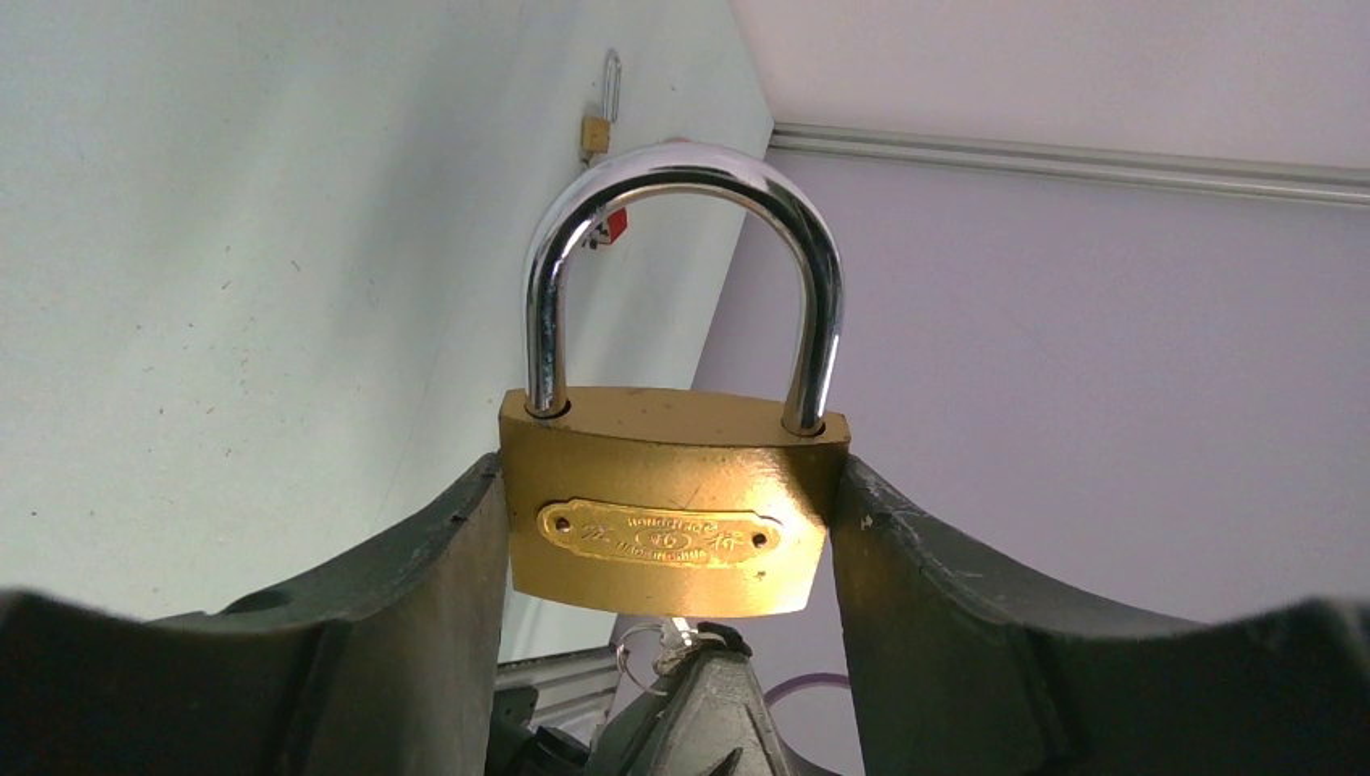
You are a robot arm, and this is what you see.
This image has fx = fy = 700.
Prompt: In a top-to-bottom list of what's in the photo, would the shackle located at (x=668, y=168) be placed after the brass padlock located at (x=672, y=484)?
Response: no

Prompt: With y pointing up, when moving the mouse from the shackle located at (x=668, y=168) to the brass padlock located at (x=672, y=484), is the vertical offset negative or positive?
Response: negative

